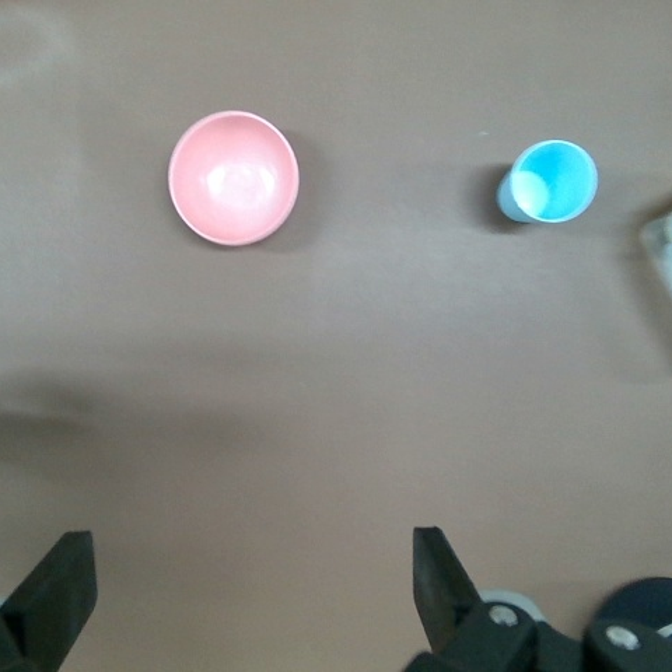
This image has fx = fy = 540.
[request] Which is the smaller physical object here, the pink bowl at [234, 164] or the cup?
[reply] The cup.
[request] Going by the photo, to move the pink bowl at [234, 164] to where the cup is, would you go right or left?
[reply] Right.
